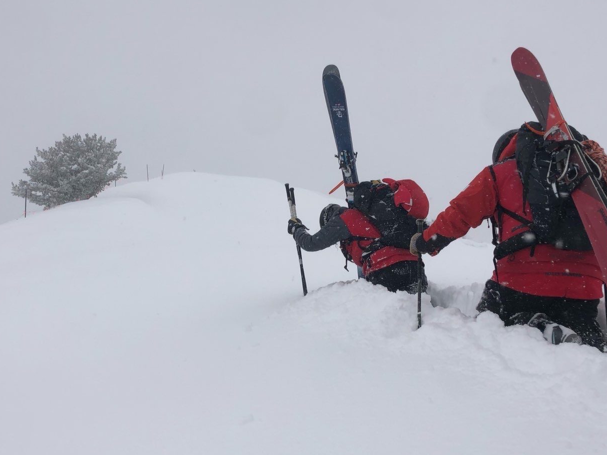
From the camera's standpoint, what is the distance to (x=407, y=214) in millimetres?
4156

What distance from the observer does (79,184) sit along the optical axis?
2289 centimetres

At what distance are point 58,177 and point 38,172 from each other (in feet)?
3.85

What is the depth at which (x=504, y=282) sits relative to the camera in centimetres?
322

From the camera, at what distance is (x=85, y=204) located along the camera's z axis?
16.6 m

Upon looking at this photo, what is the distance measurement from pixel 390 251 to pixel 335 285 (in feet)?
2.18

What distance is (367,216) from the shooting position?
426cm

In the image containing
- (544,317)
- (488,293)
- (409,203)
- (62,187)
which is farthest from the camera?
(62,187)

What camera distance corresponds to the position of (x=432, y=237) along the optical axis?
3.35 m

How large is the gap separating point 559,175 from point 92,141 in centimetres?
2599

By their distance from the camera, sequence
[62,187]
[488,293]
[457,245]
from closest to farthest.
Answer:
[488,293], [457,245], [62,187]

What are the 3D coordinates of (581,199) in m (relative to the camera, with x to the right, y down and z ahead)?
(1.85, -0.18, 2.80)

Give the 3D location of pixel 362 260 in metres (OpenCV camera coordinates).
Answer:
(0.63, 0.35, 4.39)

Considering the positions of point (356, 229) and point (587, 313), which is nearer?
point (587, 313)

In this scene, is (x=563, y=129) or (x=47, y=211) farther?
(x=47, y=211)

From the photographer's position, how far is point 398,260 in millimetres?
4146

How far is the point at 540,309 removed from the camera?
3021 mm

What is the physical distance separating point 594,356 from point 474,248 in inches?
469

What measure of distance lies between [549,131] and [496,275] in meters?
1.14

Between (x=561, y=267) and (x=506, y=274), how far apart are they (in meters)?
0.37

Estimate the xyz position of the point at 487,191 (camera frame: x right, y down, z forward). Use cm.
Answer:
(139, -27, 317)

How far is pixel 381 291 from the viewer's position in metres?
3.58
